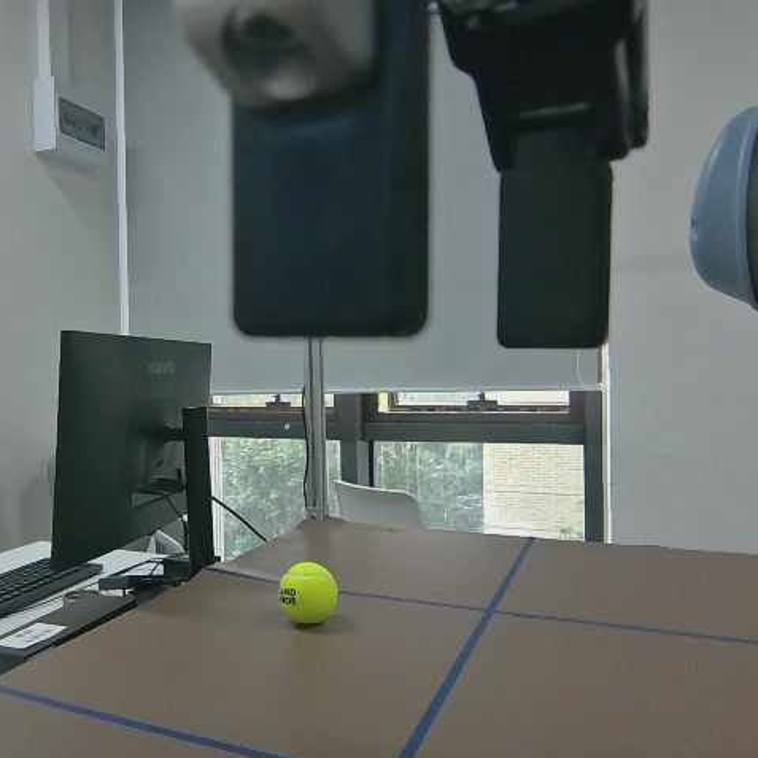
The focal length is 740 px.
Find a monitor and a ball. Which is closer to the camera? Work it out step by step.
Monitor: pixel (135, 393), depth ~ 113.1 cm
Ball: pixel (307, 588), depth ~ 83.3 cm
Compare the depths: 83.3 < 113.1
Answer: ball
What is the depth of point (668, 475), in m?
2.22
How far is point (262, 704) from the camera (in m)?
0.64
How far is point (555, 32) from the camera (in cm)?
15.8
